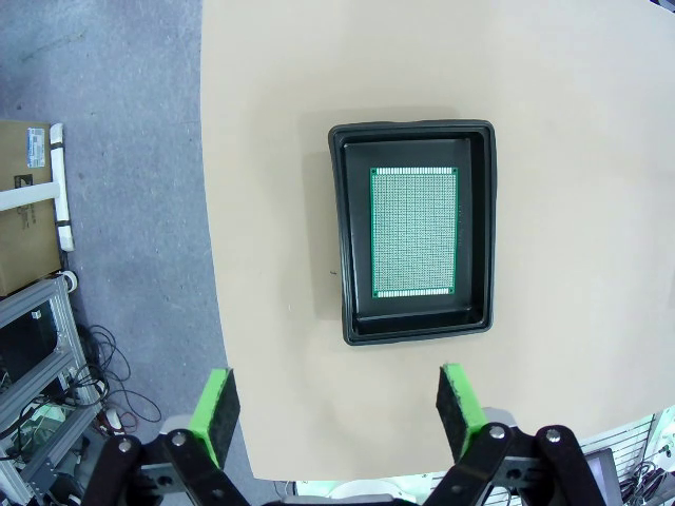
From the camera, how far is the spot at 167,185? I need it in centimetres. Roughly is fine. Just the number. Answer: 118
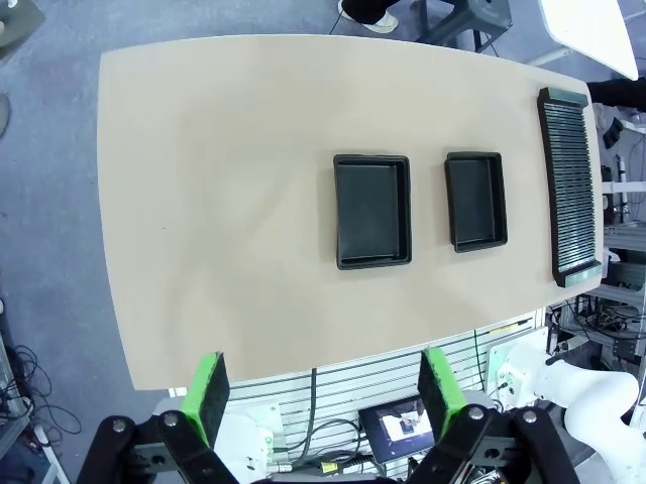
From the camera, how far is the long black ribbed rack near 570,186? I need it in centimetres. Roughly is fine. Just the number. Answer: 75
